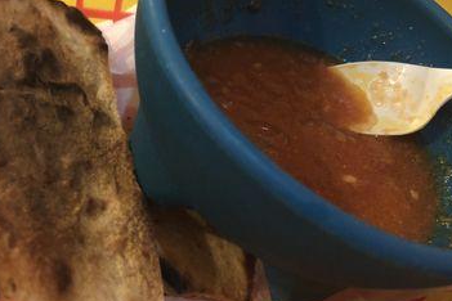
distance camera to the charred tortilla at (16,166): 30.1 centimeters.
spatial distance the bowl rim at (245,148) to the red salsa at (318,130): 6.8 centimeters.
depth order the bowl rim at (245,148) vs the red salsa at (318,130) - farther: The red salsa.
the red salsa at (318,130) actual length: 9.5 centimeters.
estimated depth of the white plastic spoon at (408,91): 34.3 centimeters.
